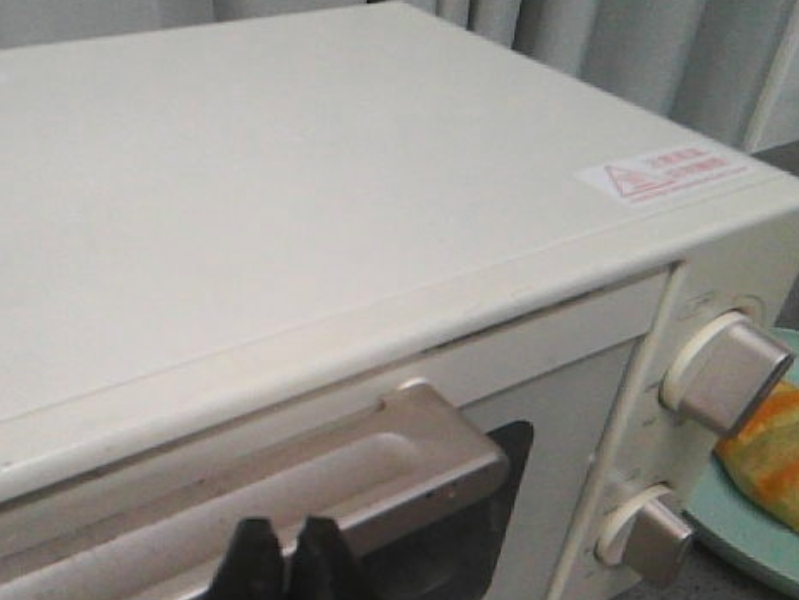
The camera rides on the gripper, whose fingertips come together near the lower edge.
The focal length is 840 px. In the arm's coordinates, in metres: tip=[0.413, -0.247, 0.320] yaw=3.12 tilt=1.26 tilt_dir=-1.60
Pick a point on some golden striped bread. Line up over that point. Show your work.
Golden striped bread: pixel (780, 460)
Spot straight below the gripper: (284, 597)
Offset right in the picture ≈ 0.241 m
Offset up in the picture ≈ 0.207 m
Picture right, in the arm's axes = (cos(yaw), sin(yaw)) = (cos(3.12), sin(3.12)) = (-1.000, 0.022)
Picture up, in the arm's axes = (-sin(yaw), cos(yaw)) = (-0.022, -1.000)
Move = offset right × picture right + offset up × picture up = 0.241 × (-1.000, 0.022) + 0.207 × (-0.022, -1.000) = (-0.246, -0.202) m
Goal = tip + move = (0.413, -0.247) + (-0.246, -0.202) = (0.167, -0.449) m
Distance to move = √((-0.246)² + (-0.202)²) = 0.318 m
Lined up before the move (within 0.02 m)? 0.318 ≥ 0.02, so no
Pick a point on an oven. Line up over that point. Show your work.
Oven: pixel (100, 300)
Spot straight below the gripper: (284, 597)
Offset right in the picture ≈ -0.039 m
Offset up in the picture ≈ 0.070 m
Picture right, in the arm's axes = (cos(yaw), sin(yaw)) = (cos(3.12), sin(3.12)) = (-1.000, 0.022)
Picture up, in the arm's axes = (-sin(yaw), cos(yaw)) = (-0.022, -1.000)
Move = offset right × picture right + offset up × picture up = -0.039 × (-1.000, 0.022) + 0.070 × (-0.022, -1.000) = (0.037, -0.071) m
Goal = tip + move = (0.413, -0.247) + (0.037, -0.071) = (0.450, -0.318) m
Distance to move = √(0.037² + (-0.071)²) = 0.080 m
Lined up before the move (within 0.02 m)? 0.080 ≥ 0.02, so no
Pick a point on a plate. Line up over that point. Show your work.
Plate: pixel (739, 532)
Spot straight below the gripper: (284, 597)
Offset right in the picture ≈ 0.221 m
Offset up in the picture ≈ 0.184 m
Picture right, in the arm's axes = (cos(yaw), sin(yaw)) = (cos(3.12), sin(3.12)) = (-1.000, 0.022)
Picture up, in the arm's axes = (-sin(yaw), cos(yaw)) = (-0.022, -1.000)
Move = offset right × picture right + offset up × picture up = 0.221 × (-1.000, 0.022) + 0.184 × (-0.022, -1.000) = (-0.225, -0.179) m
Goal = tip + move = (0.413, -0.247) + (-0.225, -0.179) = (0.188, -0.426) m
Distance to move = √((-0.225)² + (-0.179)²) = 0.288 m
Lined up before the move (within 0.02 m)? 0.288 ≥ 0.02, so no
